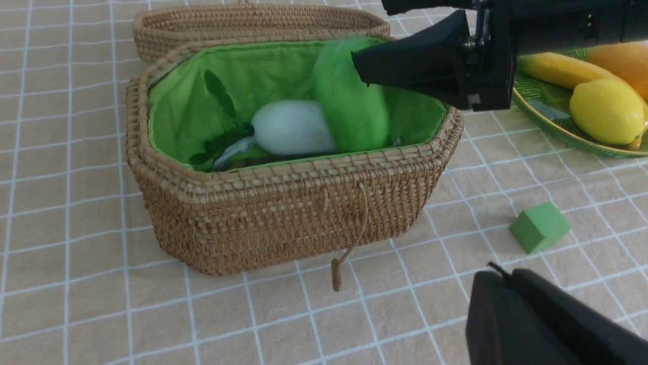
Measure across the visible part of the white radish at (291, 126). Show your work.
Actual size ≈ 6.9 cm
Edges: (254, 128), (328, 126)
Size in the image = √((328 − 254)² + (128 − 126)²) = 74 px
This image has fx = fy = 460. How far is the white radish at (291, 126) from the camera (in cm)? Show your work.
Depth = focal length × actual size / size in the image = 460 × 6.9 / 74 = 42.9 cm
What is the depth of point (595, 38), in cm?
24.2
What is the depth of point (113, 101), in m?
0.53
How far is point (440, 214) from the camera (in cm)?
49.6
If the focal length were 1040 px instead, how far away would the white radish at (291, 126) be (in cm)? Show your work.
Depth = focal length × actual size / size in the image = 1040 × 6.9 / 74 = 97.0 cm
